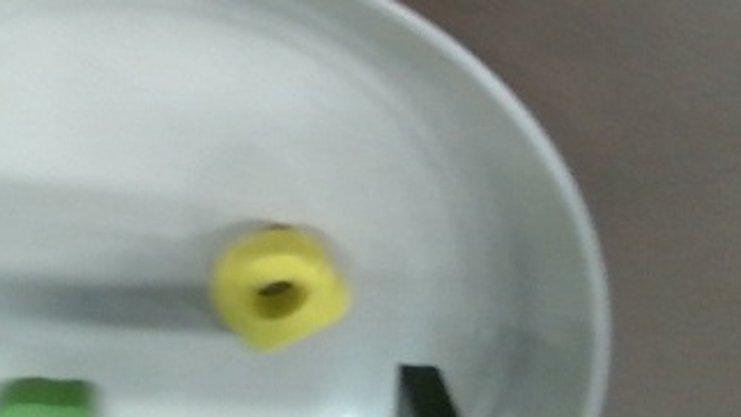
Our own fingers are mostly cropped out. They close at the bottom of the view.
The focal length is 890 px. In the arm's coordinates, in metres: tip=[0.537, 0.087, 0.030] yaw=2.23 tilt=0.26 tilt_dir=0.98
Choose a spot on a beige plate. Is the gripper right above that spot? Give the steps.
Beige plate: pixel (507, 146)
Going straight down, the gripper lands at: (192, 306)
Gap right in the picture ≈ 0.059 m
Gap up in the picture ≈ 0.042 m
Picture right, in the arm's axes = (cos(yaw), sin(yaw)) = (cos(2.23), sin(2.23)) = (-0.612, 0.790)
Picture up, in the arm's axes = (-sin(yaw), cos(yaw)) = (-0.790, -0.612)
Move = gap right × picture right + gap up × picture up = 0.059 × (-0.612, 0.790) + 0.042 × (-0.790, -0.612) = (-0.069, 0.021) m
Target = tip + move = (0.537, 0.087) + (-0.069, 0.021) = (0.468, 0.108) m
Distance to move = √((-0.069)² + 0.021²) = 0.072 m
Lined up (within 0.02 m)? 0.072 ≥ 0.02, so no
